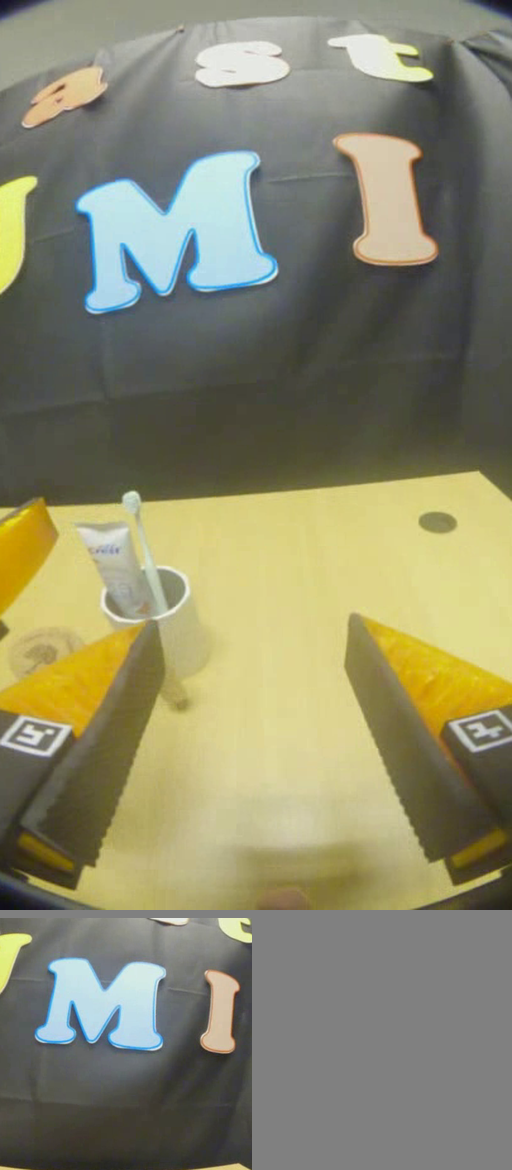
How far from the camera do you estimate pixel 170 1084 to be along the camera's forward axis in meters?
0.77

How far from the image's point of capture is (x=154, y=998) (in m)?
0.81

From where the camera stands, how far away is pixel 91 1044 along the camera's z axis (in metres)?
0.74

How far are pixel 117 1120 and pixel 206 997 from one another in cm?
61.0

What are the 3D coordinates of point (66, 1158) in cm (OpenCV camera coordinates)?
(-19.8, 42.0, 66.2)

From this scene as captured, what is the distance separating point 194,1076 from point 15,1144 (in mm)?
670

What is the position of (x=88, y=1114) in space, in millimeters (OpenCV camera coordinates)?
(-120, 252, 702)

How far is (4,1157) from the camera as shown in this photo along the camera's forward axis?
0.62 meters

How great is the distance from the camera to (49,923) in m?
0.79

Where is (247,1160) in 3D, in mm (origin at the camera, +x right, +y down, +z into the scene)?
(535, 542, 788)

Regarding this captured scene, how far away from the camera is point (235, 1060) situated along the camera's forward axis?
2.768ft

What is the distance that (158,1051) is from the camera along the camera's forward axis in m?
0.78

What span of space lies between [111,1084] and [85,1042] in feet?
0.57

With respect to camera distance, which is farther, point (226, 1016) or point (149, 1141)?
point (226, 1016)

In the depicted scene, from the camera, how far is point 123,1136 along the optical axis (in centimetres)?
71.1

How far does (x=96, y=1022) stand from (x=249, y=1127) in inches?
29.84

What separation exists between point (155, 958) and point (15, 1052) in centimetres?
62.8

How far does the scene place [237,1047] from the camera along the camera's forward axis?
85.6 cm

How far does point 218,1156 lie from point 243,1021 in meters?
0.63

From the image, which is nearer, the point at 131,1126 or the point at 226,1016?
the point at 131,1126
